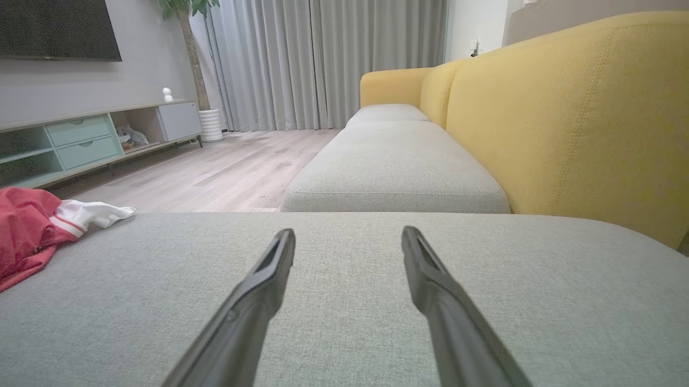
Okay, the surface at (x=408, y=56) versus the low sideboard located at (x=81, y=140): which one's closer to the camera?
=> The low sideboard located at (x=81, y=140) is in front.
